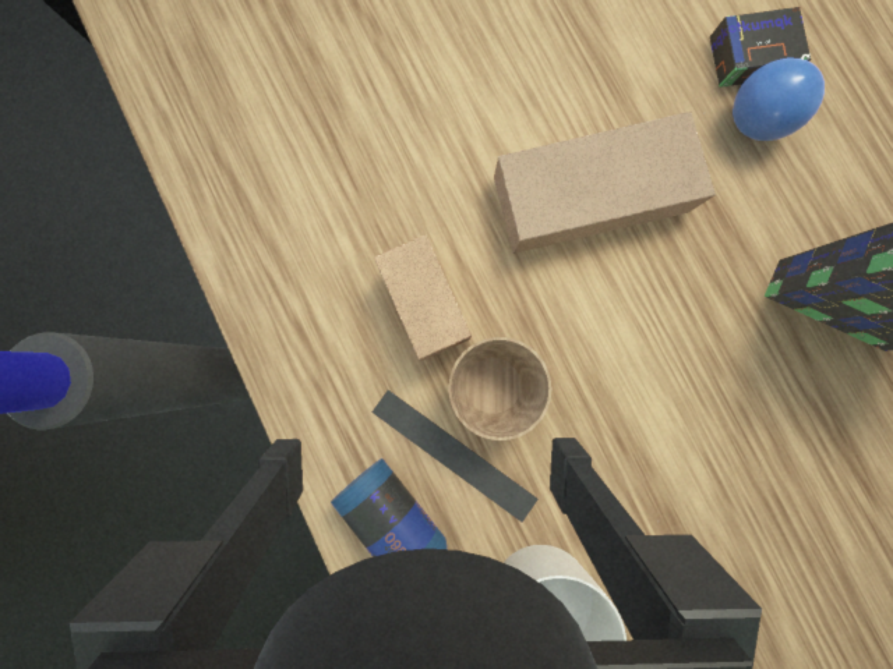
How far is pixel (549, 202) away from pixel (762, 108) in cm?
20.5

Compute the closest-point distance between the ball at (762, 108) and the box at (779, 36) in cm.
0.7

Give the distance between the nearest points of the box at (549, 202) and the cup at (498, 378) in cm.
9.0

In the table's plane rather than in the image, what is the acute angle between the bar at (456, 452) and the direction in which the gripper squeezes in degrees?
35

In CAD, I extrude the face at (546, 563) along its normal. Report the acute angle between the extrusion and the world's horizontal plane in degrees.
4

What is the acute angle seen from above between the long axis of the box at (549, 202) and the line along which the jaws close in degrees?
13

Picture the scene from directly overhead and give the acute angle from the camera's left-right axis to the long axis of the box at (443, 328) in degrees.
66

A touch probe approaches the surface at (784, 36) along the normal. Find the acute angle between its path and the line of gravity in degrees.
0

